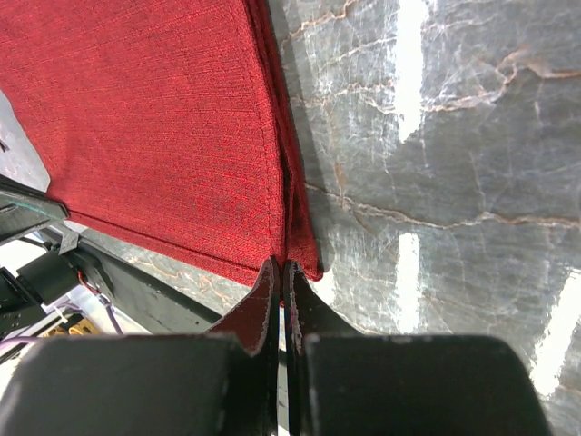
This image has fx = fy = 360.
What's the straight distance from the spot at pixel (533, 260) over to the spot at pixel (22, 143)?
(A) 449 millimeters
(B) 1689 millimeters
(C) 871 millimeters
A

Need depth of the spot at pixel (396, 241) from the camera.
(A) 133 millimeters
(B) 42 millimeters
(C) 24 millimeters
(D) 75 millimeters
A

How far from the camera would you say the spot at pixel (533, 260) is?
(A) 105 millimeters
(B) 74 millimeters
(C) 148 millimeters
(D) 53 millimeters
A

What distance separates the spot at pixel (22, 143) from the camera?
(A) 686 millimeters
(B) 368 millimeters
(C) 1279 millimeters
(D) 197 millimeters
B

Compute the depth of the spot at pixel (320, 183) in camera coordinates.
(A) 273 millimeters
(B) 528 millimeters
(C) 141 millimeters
C

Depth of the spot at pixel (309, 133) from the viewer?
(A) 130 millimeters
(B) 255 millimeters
A

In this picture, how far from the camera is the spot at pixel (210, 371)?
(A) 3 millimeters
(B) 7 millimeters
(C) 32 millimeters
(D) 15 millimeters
C

